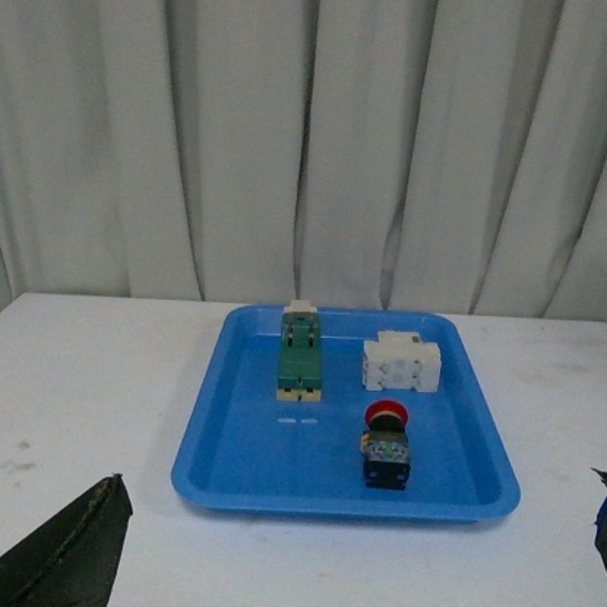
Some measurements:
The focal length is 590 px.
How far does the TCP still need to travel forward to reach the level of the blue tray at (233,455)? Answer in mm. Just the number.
313
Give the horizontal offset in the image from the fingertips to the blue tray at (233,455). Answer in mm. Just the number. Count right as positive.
-68
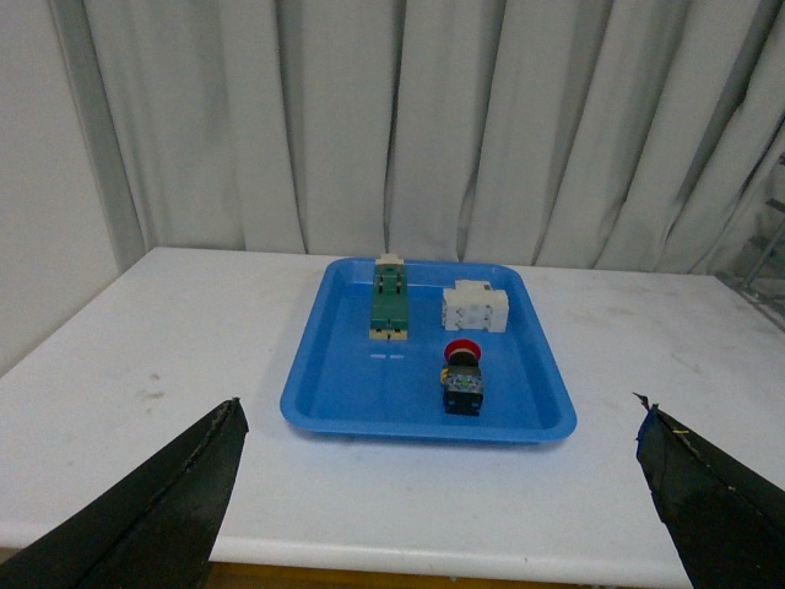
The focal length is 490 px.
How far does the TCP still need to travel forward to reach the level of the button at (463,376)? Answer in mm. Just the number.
288
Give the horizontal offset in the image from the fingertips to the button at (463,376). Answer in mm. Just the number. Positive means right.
+59
